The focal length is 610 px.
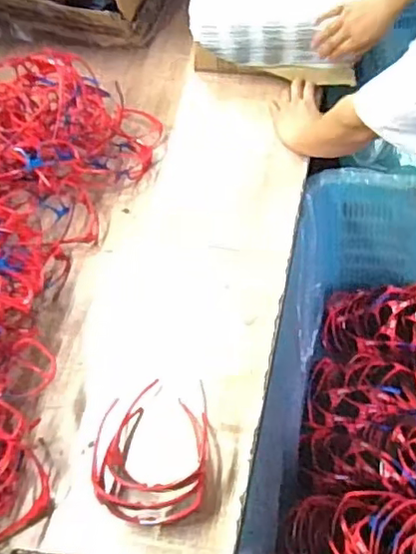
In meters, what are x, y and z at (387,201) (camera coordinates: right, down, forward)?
(0.311, -0.131, 1.024)

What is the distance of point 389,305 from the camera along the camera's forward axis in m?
1.085

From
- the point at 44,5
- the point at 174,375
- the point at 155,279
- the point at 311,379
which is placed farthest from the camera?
the point at 44,5

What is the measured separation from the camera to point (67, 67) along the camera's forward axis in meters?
0.949

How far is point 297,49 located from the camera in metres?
1.077

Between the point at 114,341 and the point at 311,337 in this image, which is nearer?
the point at 114,341

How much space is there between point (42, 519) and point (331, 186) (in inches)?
25.49

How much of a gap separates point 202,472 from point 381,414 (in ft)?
1.404

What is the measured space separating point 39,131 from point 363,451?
2.328ft

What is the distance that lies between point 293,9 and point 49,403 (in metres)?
0.744

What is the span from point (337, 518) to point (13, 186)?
27.68 inches

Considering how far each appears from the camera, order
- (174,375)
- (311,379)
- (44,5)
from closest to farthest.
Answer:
1. (174,375)
2. (311,379)
3. (44,5)

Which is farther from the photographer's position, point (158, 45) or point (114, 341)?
point (158, 45)

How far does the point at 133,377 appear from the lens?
2.684ft

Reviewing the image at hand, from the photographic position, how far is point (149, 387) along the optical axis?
80.7 cm

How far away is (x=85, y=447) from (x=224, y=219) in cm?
40.0

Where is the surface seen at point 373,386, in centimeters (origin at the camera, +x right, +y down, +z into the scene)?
(29.0, 19.3, 103.6)

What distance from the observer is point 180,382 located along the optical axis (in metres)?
0.806

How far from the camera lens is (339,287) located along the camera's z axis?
1.199 meters

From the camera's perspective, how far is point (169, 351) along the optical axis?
835mm

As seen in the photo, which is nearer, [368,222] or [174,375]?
[174,375]

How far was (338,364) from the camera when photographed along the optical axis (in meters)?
1.091

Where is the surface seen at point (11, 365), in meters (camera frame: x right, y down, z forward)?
(-0.248, 0.114, 0.816)
